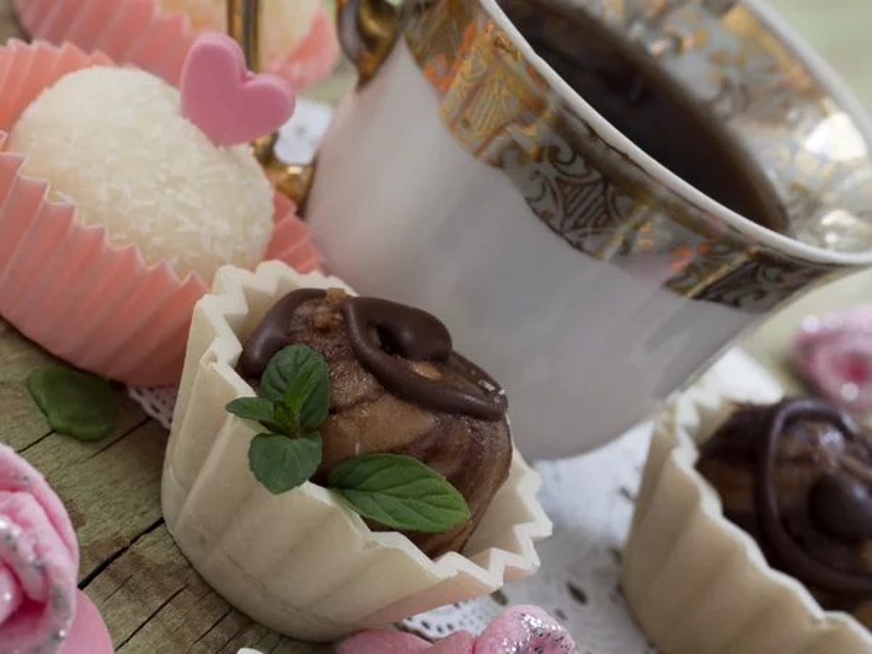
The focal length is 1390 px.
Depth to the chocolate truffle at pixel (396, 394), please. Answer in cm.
15.0 centimetres or so.
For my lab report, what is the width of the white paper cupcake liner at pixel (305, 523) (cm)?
About 3.6 centimetres, judging by the image.
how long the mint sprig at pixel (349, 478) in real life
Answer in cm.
It's 2.5 centimetres long.
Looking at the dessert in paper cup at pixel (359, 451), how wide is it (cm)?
I'd say 4.3 centimetres.
